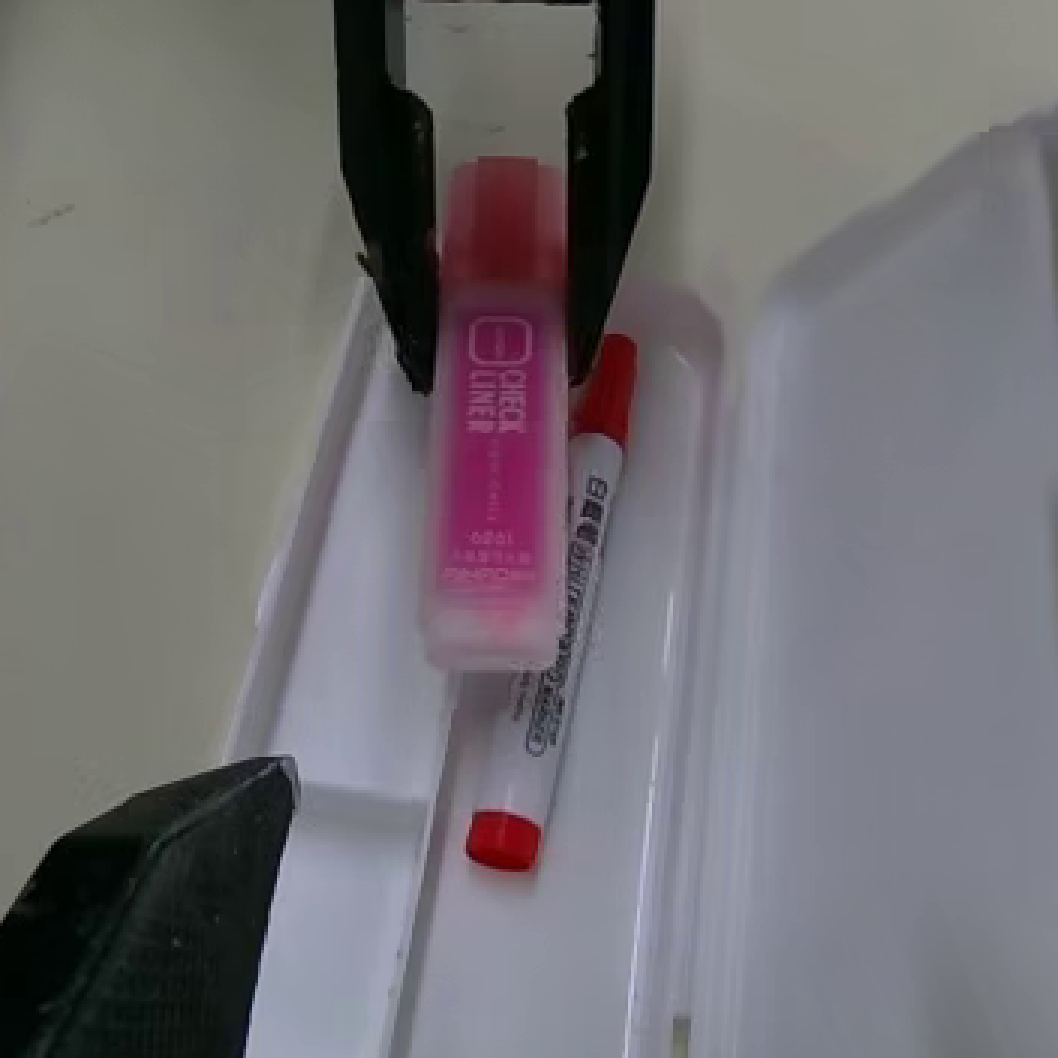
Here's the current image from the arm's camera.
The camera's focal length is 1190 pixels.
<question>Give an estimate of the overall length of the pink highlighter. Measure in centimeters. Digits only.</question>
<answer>10.6</answer>
